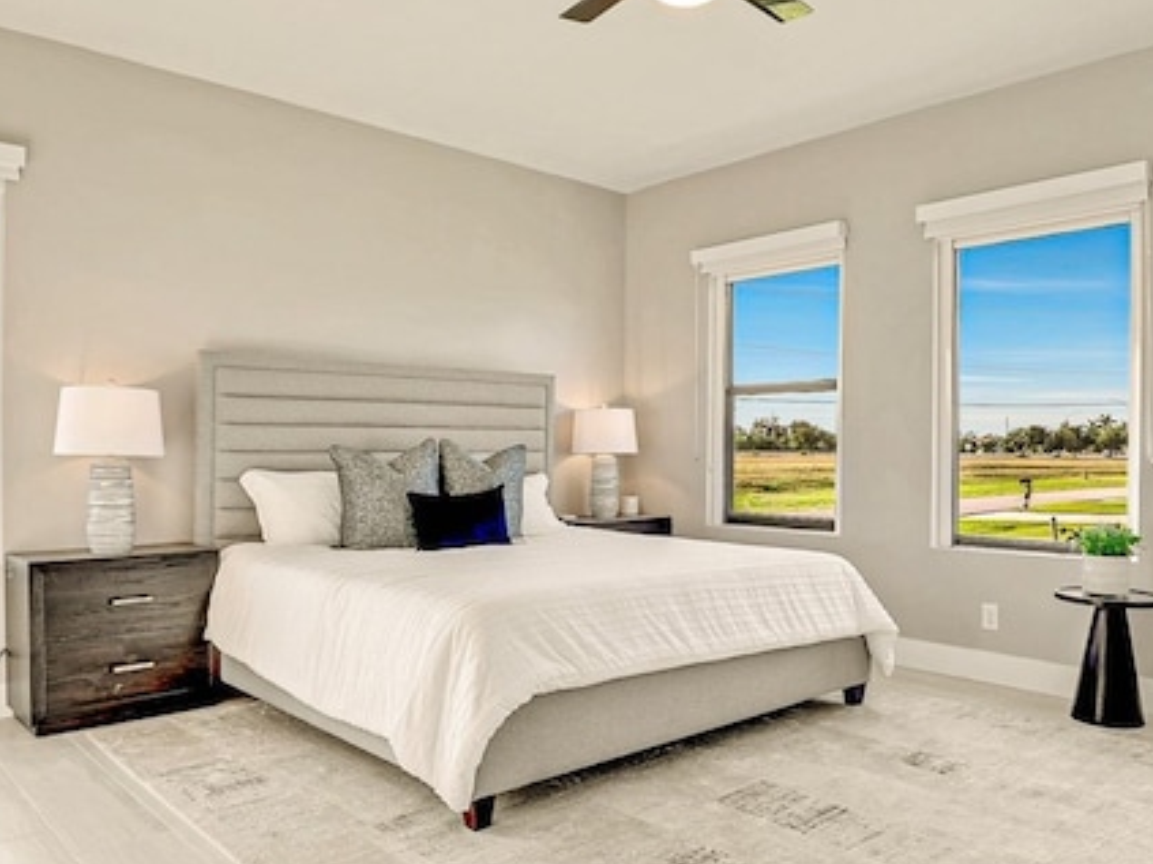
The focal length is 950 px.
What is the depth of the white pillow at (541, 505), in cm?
495.5
